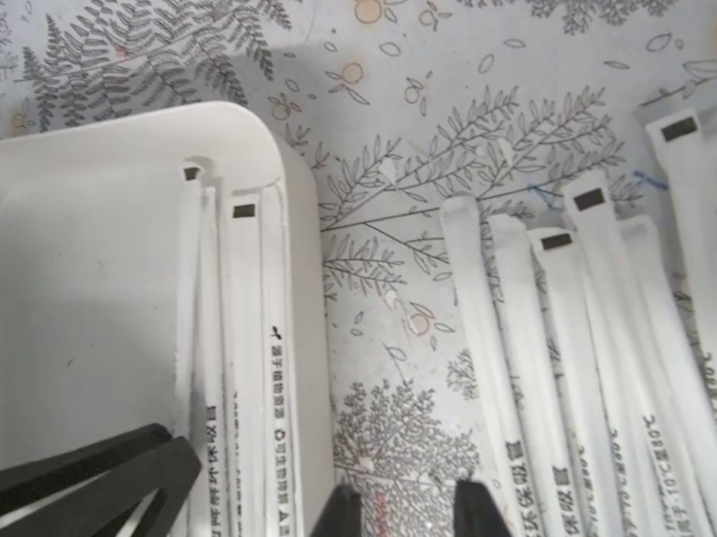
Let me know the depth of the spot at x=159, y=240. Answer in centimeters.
The depth is 22.7 cm.

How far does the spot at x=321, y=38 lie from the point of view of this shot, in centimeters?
Approximately 20.2 cm.

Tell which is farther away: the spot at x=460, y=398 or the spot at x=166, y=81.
The spot at x=166, y=81.

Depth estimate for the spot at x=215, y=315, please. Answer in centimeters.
Looks like 21.4 cm.

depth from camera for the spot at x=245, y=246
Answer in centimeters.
It's roughly 20.8 cm from the lens.

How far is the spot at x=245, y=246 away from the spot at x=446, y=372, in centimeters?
Just about 9.1 cm.

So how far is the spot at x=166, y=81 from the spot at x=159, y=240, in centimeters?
I'd say 6.6 cm.

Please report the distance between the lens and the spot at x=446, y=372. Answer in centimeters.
Roughly 19.1 cm.

